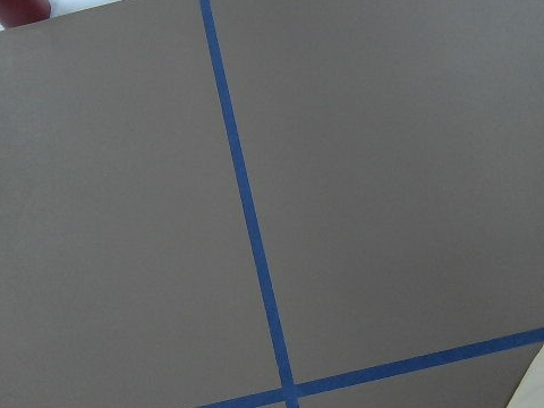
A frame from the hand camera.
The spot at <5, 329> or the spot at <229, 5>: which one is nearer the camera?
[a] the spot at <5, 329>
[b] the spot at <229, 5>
[a] the spot at <5, 329>

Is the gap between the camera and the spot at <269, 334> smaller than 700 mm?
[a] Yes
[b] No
[a] Yes

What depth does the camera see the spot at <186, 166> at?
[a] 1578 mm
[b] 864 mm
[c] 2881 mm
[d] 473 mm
[d] 473 mm

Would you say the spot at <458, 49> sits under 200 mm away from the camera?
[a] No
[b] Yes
[a] No

